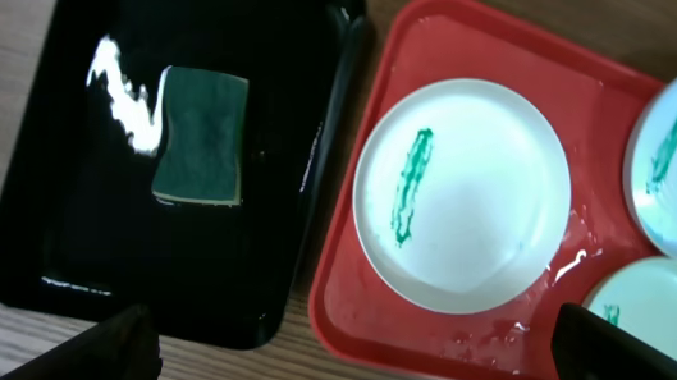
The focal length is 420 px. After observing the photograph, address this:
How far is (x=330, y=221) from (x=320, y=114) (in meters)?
0.084

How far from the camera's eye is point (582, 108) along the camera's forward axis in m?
0.354

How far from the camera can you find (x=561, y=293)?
14.25 inches

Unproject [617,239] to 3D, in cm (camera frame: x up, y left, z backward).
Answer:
(-4.6, -25.5, -36.7)

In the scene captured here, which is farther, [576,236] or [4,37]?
[576,236]

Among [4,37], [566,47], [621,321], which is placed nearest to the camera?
[4,37]

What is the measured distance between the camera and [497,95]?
0.320 meters

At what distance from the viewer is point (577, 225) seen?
36.0 cm

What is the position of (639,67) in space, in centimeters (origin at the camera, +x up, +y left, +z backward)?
(11.3, -27.7, -36.5)

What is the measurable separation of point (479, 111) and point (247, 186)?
191 mm

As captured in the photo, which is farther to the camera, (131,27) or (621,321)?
(621,321)

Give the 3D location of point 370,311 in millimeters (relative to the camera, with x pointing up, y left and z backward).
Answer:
(-98, -26, -337)

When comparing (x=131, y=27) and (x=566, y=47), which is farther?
(x=566, y=47)

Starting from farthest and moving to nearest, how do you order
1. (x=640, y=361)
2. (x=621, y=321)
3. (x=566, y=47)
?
1. (x=621, y=321)
2. (x=566, y=47)
3. (x=640, y=361)

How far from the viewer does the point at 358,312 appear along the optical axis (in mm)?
336

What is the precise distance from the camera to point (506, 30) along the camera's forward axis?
1.090 feet

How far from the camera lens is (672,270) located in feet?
1.208

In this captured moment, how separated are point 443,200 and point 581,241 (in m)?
0.138

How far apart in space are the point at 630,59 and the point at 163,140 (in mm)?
407

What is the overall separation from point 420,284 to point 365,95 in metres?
0.159

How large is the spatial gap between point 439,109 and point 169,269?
0.238m

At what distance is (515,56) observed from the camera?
0.342 metres

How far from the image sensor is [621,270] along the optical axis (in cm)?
35.9
